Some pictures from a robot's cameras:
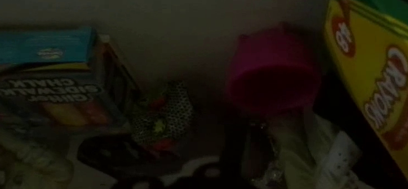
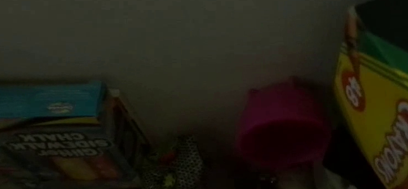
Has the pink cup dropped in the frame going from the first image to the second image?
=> yes
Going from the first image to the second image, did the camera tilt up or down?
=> up
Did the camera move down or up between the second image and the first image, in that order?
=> down
